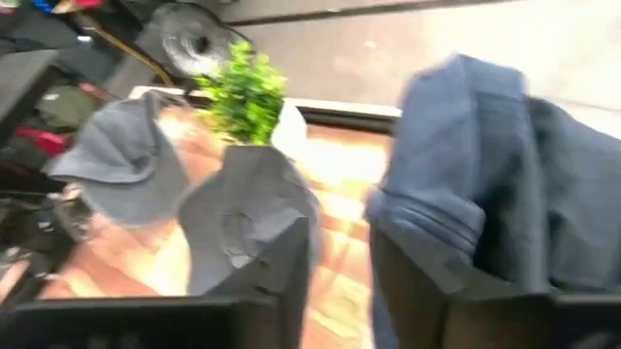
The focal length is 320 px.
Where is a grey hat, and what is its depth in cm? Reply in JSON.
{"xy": [121, 163], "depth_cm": 54.7}
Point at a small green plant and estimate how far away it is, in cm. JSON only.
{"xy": [245, 90], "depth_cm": 36.6}
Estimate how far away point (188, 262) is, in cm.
47.2
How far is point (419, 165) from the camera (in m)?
0.14
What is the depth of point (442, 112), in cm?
15.1
